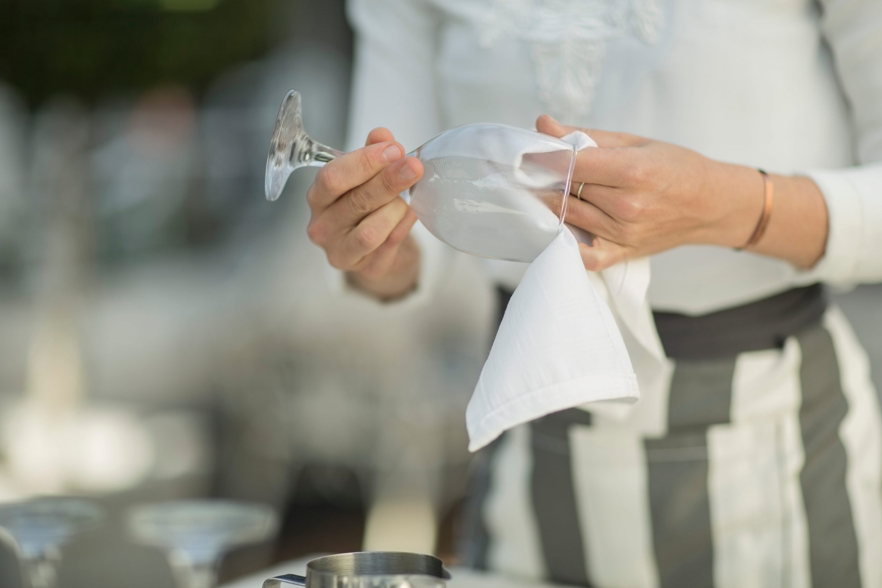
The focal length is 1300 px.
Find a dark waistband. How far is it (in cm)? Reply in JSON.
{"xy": [734, 323], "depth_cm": 112.3}
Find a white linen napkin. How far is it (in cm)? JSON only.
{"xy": [566, 341], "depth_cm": 78.1}
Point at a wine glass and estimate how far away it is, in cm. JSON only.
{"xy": [461, 183], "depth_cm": 83.4}
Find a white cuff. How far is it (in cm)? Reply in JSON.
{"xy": [838, 229], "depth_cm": 98.7}
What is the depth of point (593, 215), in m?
0.867
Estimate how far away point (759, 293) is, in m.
1.114
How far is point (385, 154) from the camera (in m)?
0.869
